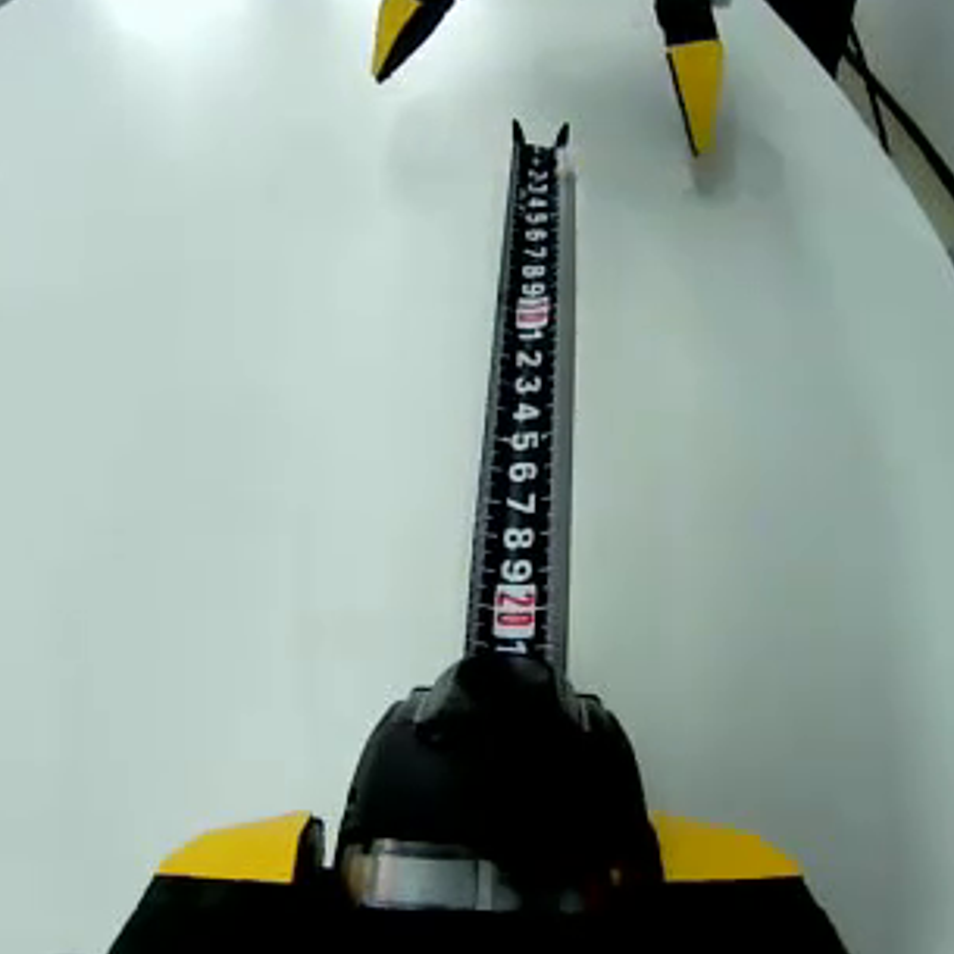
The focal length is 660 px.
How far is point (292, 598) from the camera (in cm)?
16.7
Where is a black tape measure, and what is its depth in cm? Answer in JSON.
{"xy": [517, 611], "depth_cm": 16.0}
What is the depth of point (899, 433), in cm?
19.9
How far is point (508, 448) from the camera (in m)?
0.180
